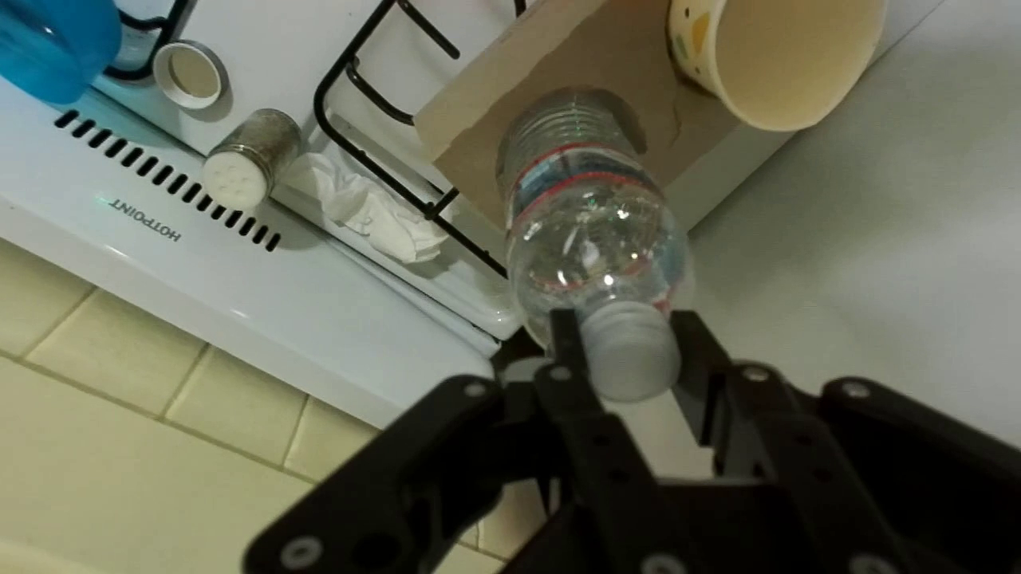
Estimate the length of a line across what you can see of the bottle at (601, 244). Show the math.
Actual size ≈ 5.7 cm
Opposite edges: (507, 260), (682, 232)
Size in pixels = √((682 - 507)² + (260 - 232)²) = 177 px
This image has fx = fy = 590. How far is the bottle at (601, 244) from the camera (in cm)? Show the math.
Distance = focal length · actual size / size in pixels = 590 · 5.7 / 177 = 19.0 cm
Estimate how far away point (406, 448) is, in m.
0.101
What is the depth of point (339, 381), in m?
0.450
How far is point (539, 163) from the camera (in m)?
0.215
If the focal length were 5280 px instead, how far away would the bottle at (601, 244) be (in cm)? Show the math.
Distance = focal length · actual size / size in pixels = 5280 · 5.7 / 177 = 170.0 cm
